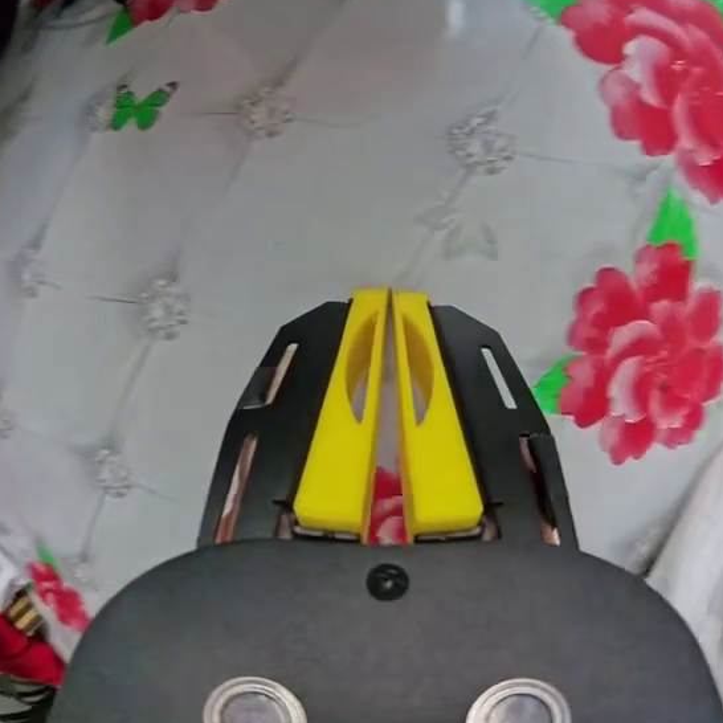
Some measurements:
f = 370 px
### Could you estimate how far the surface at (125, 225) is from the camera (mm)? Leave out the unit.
159

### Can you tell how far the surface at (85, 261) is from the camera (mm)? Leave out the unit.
164

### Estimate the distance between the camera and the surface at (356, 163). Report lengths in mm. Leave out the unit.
147

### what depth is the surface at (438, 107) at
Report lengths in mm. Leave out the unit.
140

